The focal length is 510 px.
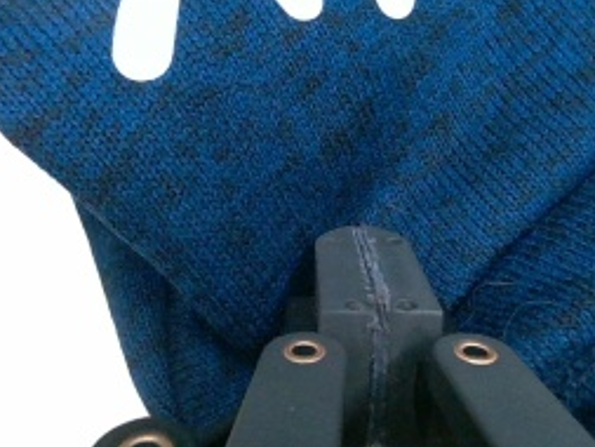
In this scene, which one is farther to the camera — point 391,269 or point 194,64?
point 194,64

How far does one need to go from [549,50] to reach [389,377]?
111mm

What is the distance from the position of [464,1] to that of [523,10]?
0.017 metres

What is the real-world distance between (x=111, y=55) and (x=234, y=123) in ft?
0.117

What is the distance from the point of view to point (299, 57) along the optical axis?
138mm

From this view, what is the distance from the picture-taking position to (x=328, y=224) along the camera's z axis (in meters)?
0.136

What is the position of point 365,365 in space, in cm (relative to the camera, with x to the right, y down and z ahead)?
(1.1, 2.3, 8.2)

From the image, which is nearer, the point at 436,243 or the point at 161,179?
the point at 161,179

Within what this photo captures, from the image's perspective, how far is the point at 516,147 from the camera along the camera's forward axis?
0.136m

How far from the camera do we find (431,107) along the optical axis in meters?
0.142

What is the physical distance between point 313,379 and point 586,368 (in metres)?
0.072

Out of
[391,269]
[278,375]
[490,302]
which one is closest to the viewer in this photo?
[278,375]

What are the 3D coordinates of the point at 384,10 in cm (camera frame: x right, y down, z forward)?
(2.5, -6.1, 14.7)

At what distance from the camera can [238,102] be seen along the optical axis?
4.65 inches

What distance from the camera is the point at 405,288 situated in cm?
8.7

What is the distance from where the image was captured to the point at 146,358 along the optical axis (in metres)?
0.124

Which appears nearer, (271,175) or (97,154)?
(97,154)

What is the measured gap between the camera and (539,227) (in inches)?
5.16

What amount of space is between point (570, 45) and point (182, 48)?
108mm

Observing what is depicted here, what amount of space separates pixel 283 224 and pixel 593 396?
0.078 m

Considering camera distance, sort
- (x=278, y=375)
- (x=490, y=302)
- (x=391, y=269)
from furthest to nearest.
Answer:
(x=490, y=302) > (x=391, y=269) > (x=278, y=375)

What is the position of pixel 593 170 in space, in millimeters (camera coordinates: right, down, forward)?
(82, -15, 138)

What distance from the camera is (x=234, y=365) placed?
0.126 m
